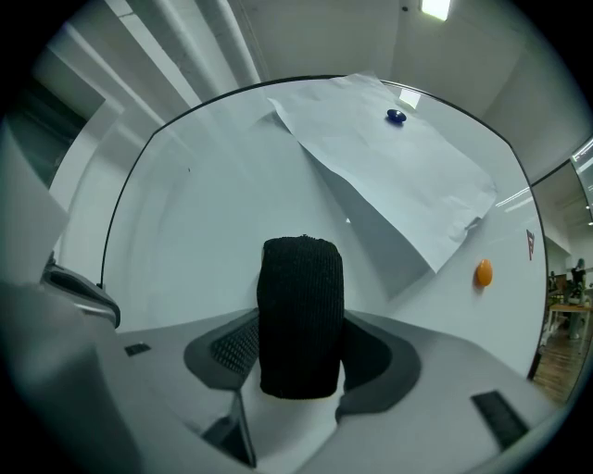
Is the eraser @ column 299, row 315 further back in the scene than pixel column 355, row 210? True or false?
False
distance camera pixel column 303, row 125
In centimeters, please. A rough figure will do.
15 centimeters
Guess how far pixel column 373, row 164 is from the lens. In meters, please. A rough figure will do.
0.12 meters
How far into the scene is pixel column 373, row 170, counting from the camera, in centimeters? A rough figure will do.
12 centimeters
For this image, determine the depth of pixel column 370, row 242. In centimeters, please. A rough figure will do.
11 centimeters
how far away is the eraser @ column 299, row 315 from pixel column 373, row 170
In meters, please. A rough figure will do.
0.14 meters
